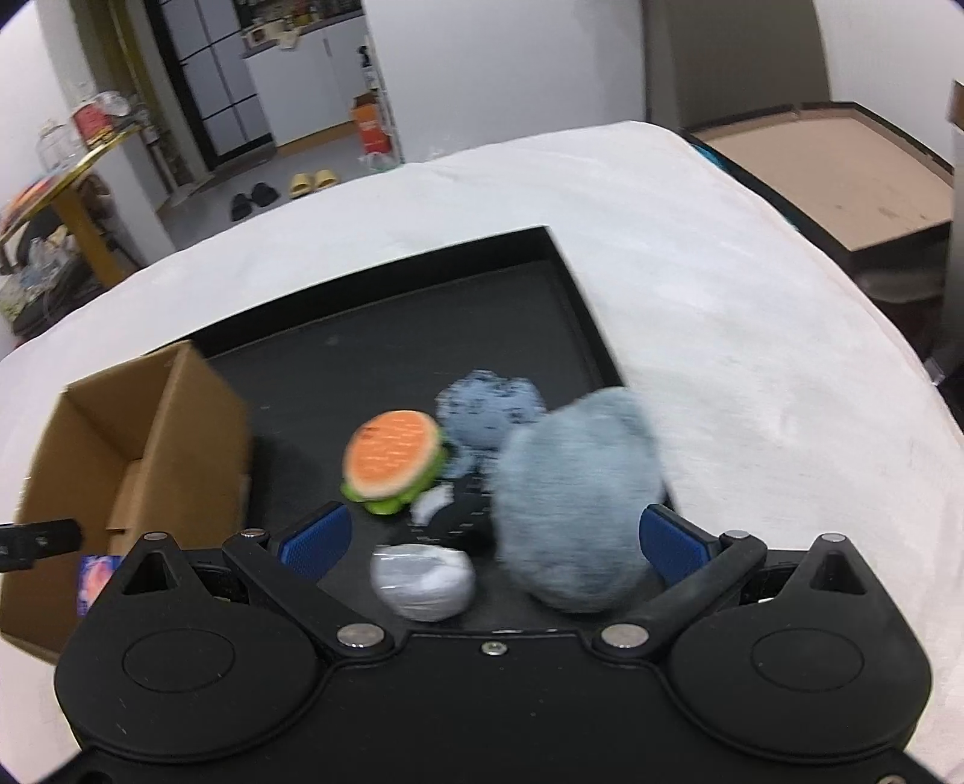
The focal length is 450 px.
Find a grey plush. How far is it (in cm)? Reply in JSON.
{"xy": [577, 477], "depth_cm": 15.9}
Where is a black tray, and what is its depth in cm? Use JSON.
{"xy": [316, 360], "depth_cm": 32.4}
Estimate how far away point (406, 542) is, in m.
0.200
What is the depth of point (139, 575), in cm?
6.9
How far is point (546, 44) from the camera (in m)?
1.104
